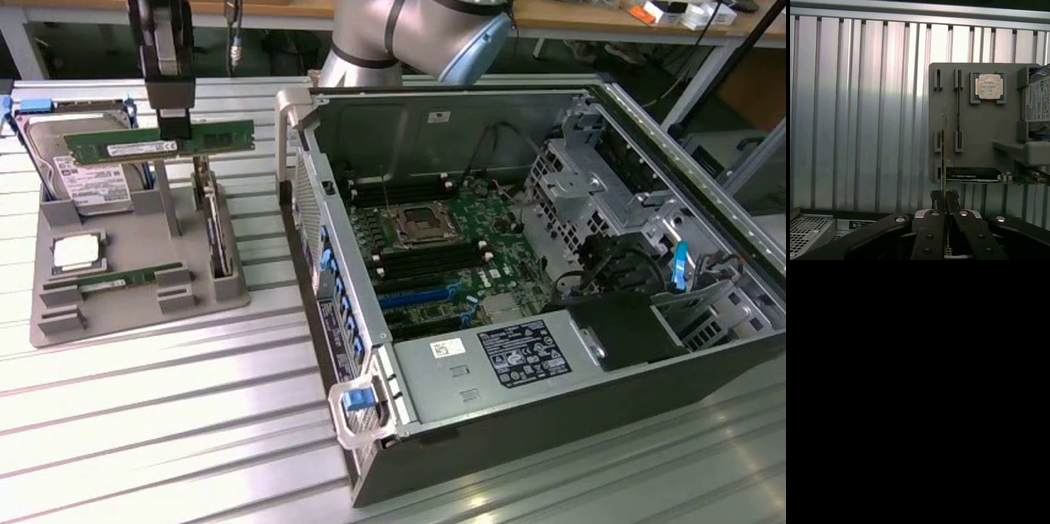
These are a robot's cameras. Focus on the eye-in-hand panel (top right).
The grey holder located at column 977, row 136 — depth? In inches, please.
approx. 15.0 inches

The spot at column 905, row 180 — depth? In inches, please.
approx. 15.6 inches

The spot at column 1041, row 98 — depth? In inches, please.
approx. 12.0 inches

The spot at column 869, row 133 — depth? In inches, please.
approx. 15.7 inches

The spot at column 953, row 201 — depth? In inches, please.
approx. 5.2 inches

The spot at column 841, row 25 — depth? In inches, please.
approx. 15.8 inches

